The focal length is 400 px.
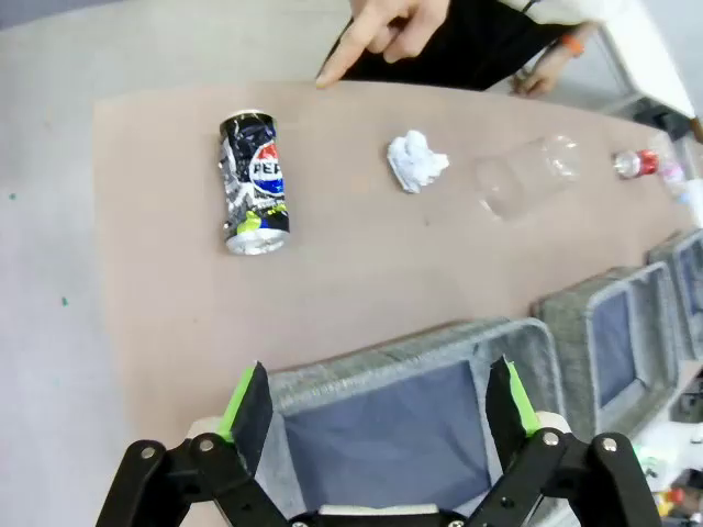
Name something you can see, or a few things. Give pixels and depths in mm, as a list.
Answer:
- dark can (255, 181): 308 mm

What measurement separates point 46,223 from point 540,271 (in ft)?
4.25

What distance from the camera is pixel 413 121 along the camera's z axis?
432 mm

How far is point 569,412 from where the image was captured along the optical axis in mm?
401

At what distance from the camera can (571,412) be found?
0.40 m

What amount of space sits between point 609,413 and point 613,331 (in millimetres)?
126

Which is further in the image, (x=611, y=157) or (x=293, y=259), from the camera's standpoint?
(x=611, y=157)

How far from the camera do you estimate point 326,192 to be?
37.6 centimetres

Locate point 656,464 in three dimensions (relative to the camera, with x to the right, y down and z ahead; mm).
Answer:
(728, 472, 676)

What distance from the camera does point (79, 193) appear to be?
3.348 ft

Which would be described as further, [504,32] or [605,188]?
[605,188]

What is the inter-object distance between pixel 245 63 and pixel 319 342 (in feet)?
4.35

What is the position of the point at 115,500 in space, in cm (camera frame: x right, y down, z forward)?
(-5.6, 5.4, 7.0)

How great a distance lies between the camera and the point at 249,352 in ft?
1.06

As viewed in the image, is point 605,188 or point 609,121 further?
point 609,121

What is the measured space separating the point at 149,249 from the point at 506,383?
0.29 metres

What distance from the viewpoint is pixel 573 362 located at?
386 millimetres

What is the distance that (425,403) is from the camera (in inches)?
14.64
